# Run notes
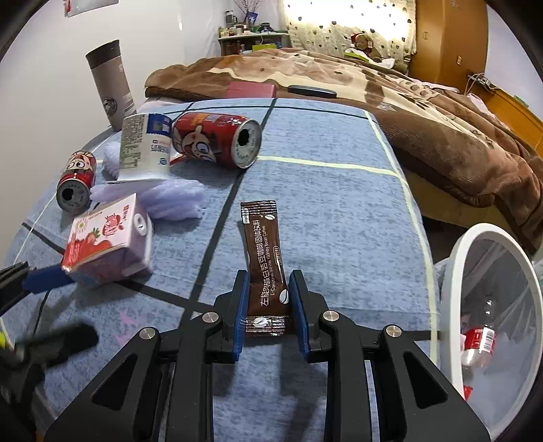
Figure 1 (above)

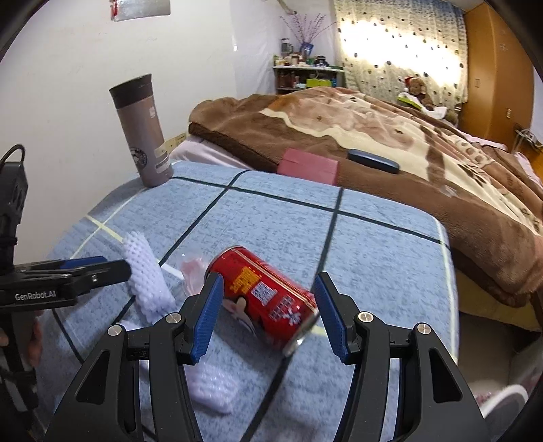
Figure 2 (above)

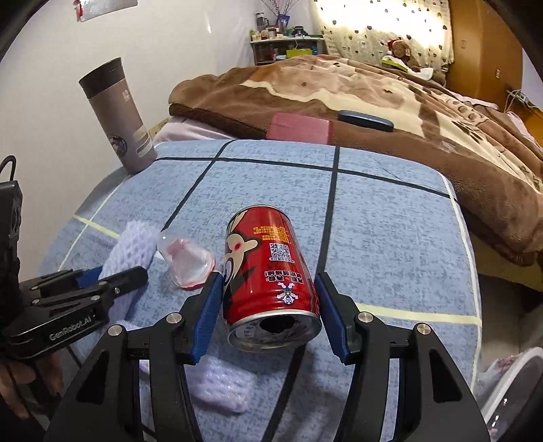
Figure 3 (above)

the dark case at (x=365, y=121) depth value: 41 centimeters
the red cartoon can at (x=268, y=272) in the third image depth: 10 centimeters
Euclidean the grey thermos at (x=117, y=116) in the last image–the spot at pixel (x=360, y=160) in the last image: 35 centimeters
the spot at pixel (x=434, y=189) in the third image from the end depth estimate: 42 centimeters
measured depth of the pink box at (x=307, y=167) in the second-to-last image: 34 centimeters
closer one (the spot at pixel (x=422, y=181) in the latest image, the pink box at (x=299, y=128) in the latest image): The spot at pixel (x=422, y=181) in the latest image
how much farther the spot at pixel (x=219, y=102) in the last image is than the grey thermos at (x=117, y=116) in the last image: 26 centimeters
